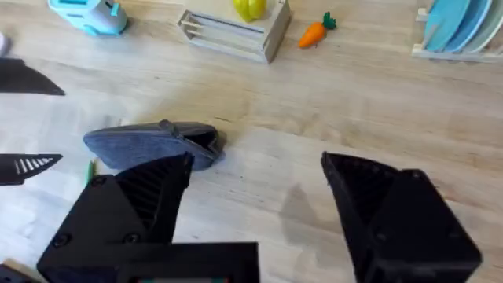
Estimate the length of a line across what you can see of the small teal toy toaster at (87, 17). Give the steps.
Actual span ≈ 13.1 cm
Edge pixels: (63, 17), (126, 17)
Span in the image = 126 − 63 = 63 px
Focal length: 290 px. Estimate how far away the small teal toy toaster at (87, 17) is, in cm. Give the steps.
Distance = focal length × actual span / span in the image = 290 × 13.1 / 63 = 60.3 cm
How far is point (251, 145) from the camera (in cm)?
50.6
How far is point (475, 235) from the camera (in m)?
0.401
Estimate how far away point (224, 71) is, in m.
0.558
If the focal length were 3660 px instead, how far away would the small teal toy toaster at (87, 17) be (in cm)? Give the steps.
Distance = focal length × actual span / span in the image = 3660 × 13.1 / 63 = 761.0 cm
